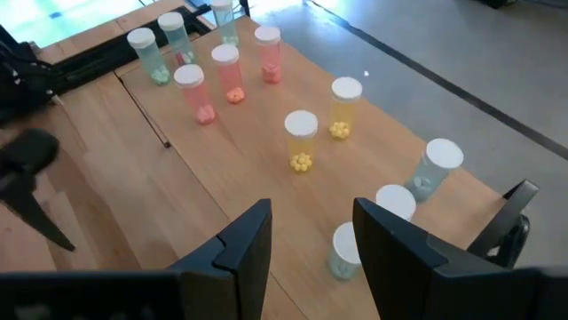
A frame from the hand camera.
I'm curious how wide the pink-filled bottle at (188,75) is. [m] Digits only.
0.023
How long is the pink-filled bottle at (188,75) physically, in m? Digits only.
0.064
